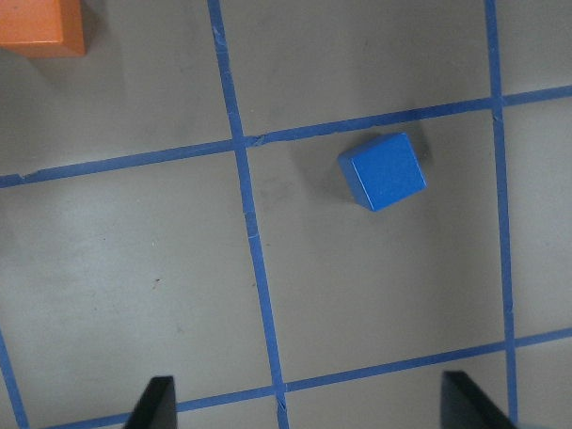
- Give me the in-plane correction for aiming the gripper at the blue block at (382, 173).
- 74 millimetres right, then 78 millimetres up
- Quick check: fingertips to the blue block at (382, 173), along the approach axis, how far?
- approximately 198 millimetres
